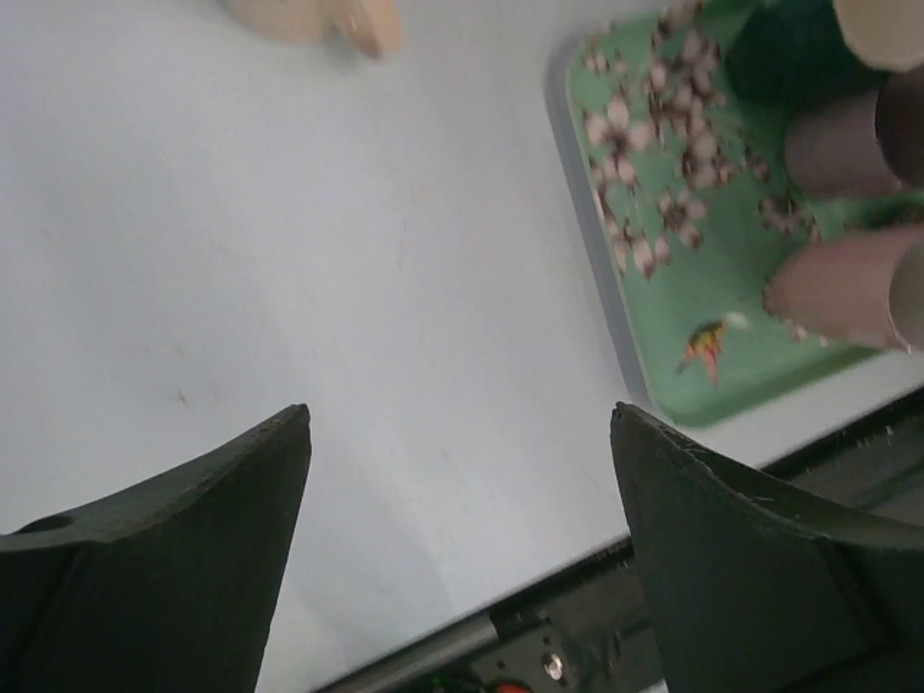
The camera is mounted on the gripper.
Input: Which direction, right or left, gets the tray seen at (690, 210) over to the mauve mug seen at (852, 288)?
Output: right
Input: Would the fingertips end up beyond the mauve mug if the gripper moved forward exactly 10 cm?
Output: No.
